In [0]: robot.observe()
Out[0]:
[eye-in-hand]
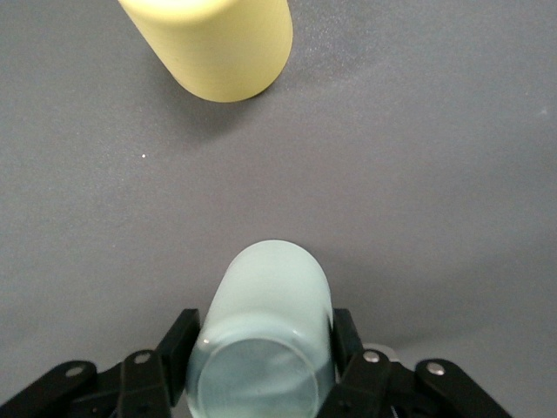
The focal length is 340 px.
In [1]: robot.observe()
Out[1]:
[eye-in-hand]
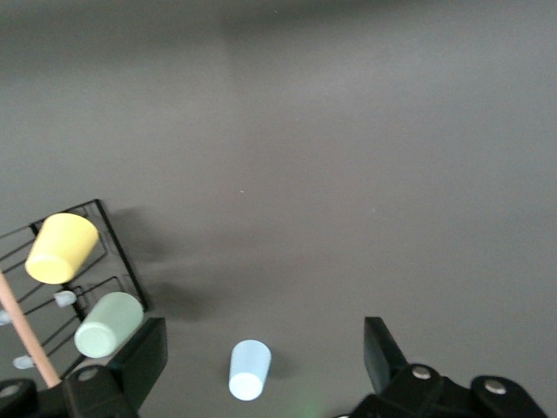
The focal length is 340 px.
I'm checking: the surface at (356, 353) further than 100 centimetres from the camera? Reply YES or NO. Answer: NO
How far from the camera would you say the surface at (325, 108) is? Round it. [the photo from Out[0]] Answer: The distance from the camera to the surface at (325, 108) is 19 centimetres.
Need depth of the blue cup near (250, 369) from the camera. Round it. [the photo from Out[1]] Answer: The distance from the camera to the blue cup near (250, 369) is 59 centimetres.
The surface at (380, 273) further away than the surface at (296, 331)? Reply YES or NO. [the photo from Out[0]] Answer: YES
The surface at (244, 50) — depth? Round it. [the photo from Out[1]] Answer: Seen from the camera, the surface at (244, 50) lies at a depth of 53 centimetres.
